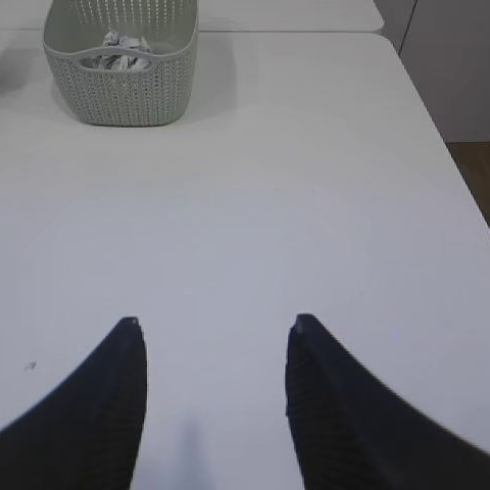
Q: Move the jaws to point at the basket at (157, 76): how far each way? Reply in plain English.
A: Needs 4.6 centimeters to the left and 0.4 centimeters up to point at the basket.
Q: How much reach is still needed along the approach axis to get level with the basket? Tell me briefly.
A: 40.7 centimeters.
